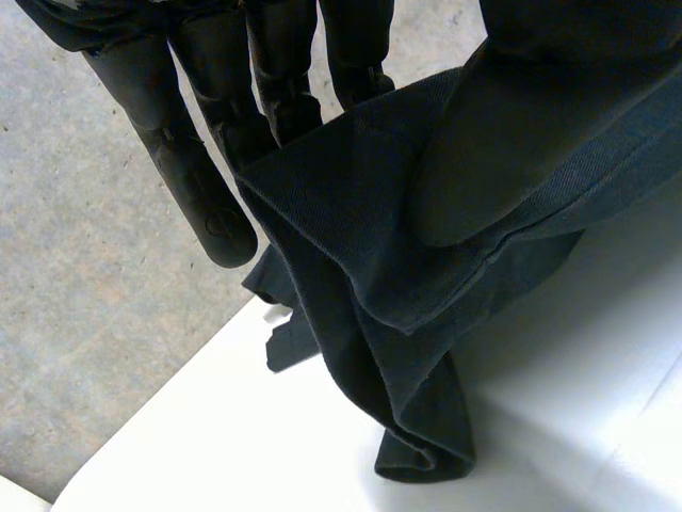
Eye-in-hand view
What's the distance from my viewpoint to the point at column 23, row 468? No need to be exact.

22 inches, roughly.

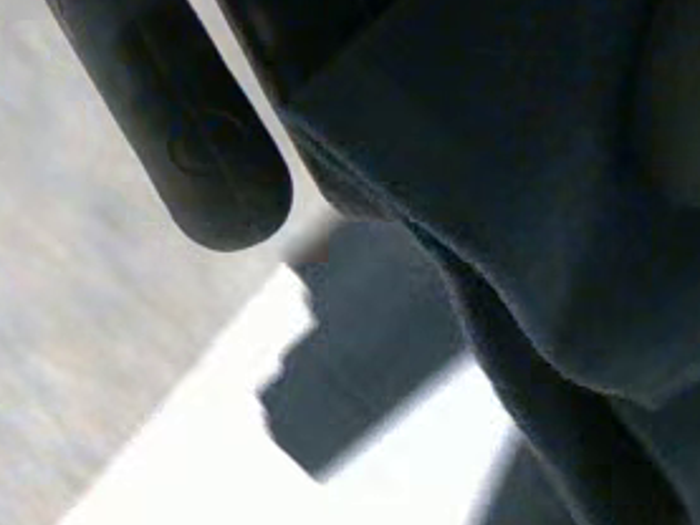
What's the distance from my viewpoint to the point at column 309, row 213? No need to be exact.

24 inches, roughly.

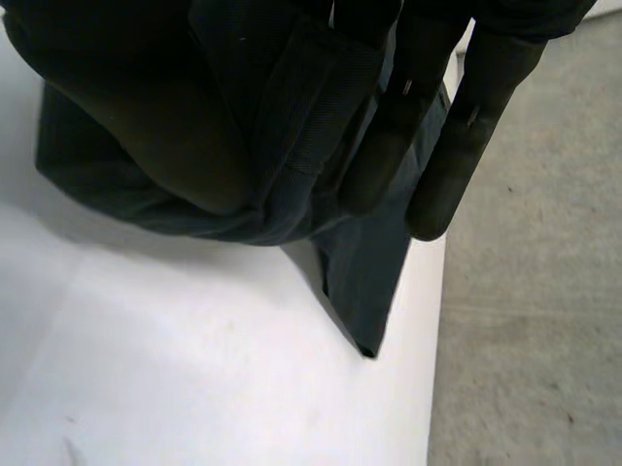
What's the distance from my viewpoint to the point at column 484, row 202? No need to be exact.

26 inches, roughly.

